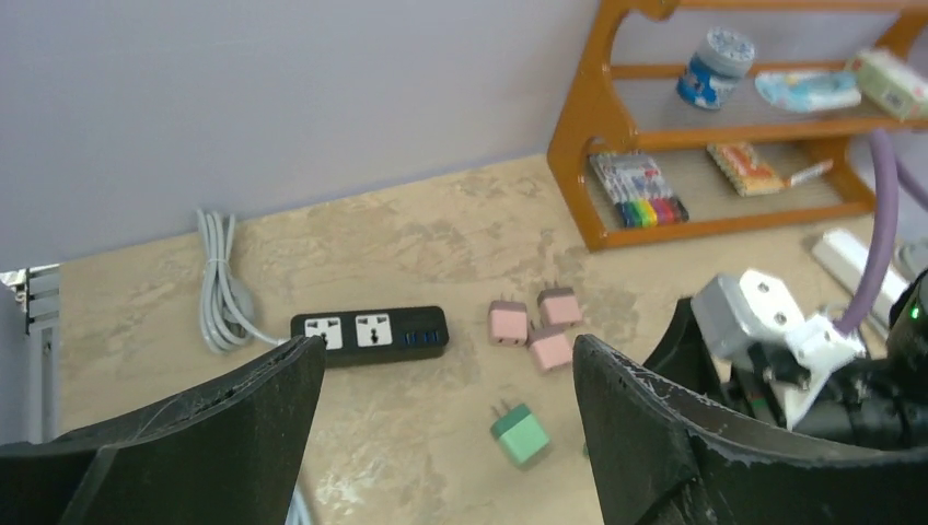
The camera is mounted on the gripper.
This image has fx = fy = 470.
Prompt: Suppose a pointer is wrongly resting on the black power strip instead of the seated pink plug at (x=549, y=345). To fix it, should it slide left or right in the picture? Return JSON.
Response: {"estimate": "right"}

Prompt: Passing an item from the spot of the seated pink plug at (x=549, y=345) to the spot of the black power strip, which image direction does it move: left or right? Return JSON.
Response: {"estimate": "left"}

